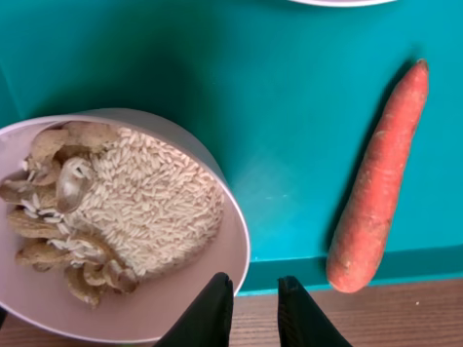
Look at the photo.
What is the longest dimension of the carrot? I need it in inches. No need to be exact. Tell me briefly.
Probably 5 inches.
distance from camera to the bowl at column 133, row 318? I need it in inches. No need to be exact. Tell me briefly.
6 inches.
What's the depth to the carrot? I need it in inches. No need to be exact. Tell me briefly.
It's about 7 inches away.
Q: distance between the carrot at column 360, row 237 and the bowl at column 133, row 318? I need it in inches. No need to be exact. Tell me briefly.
Close to 5 inches.
